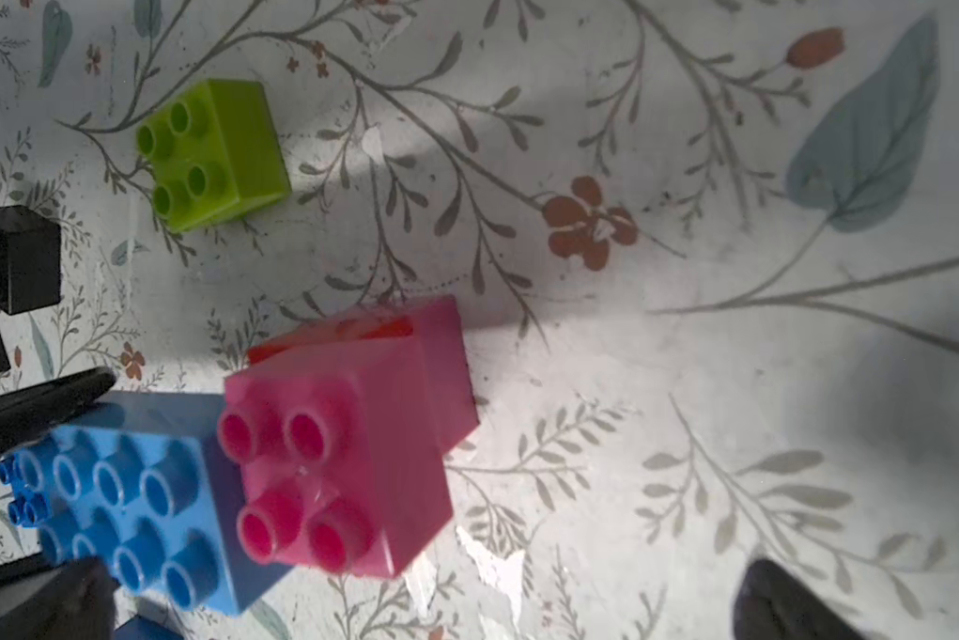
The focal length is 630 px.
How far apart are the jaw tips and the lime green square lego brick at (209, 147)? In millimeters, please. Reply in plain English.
The lime green square lego brick at (209, 147) sits 116 millimeters from the gripper's fingertips.
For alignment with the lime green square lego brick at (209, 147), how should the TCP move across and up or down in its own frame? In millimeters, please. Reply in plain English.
The alignment correction needed for the lime green square lego brick at (209, 147) in the gripper frame is 60 millimeters to the left and 32 millimeters up.
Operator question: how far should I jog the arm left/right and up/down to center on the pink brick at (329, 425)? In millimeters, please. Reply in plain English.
The sideways and vertical offset from the gripper's axis to the pink brick at (329, 425) is 16 millimeters to the left and 20 millimeters up.
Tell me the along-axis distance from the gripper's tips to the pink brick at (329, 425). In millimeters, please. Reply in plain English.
Depth-wise, along the approach, the pink brick at (329, 425) lies in front of the fingers by 11 millimeters.
